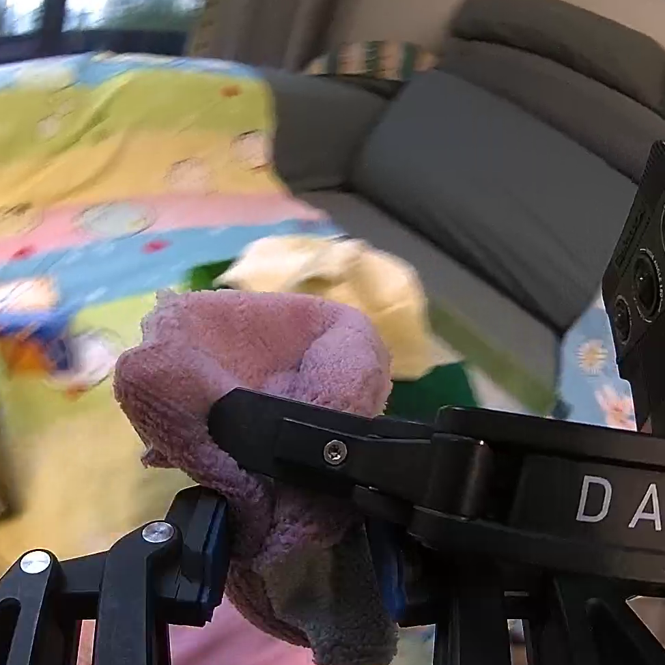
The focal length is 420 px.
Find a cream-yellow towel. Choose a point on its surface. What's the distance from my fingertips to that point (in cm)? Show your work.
Where the fingertips would meet: pixel (301, 453), depth ≈ 13.1 cm
Cream-yellow towel: pixel (342, 270), depth ≈ 27.4 cm
Ahead = object depth - fingertip depth = 27.4 - 13.1 = 14.3 cm
Right of the fingertips ≈ 2.7 cm
Down from the fingertips ≈ -8.4 cm
Straight-line distance = √(ahead² + right² + down²) = √(14.3² + 2.7² + (-8.4)²) = 16.8 cm
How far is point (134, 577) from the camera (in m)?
0.064
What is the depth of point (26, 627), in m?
0.048
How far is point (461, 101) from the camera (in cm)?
72.4
